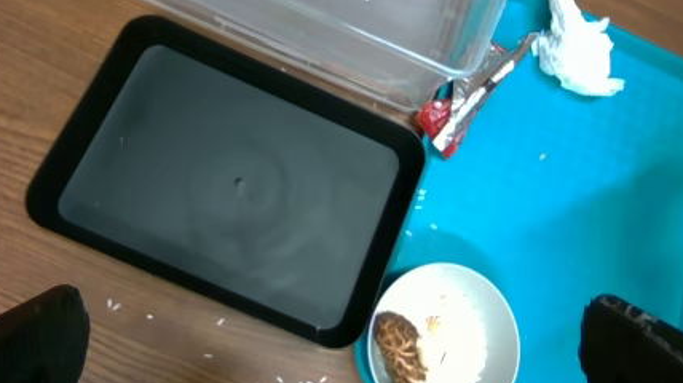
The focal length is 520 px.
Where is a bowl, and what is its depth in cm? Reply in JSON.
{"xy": [442, 280], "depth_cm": 43.6}
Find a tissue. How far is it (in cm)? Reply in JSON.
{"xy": [570, 48], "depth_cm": 48.6}
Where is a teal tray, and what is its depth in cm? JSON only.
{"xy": [570, 203], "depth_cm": 48.5}
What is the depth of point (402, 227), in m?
0.439
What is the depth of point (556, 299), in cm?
46.0
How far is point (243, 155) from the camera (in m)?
0.438
